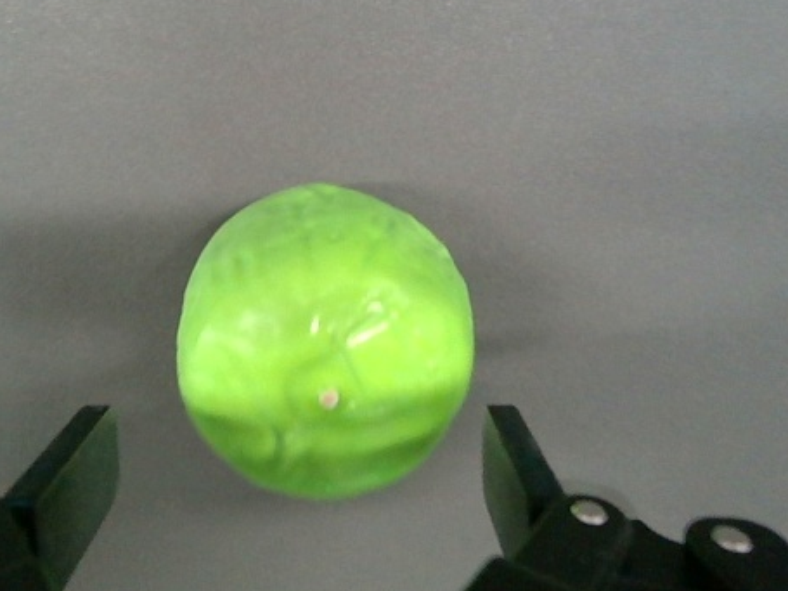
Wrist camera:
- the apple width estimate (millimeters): 65
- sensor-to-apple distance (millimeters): 132
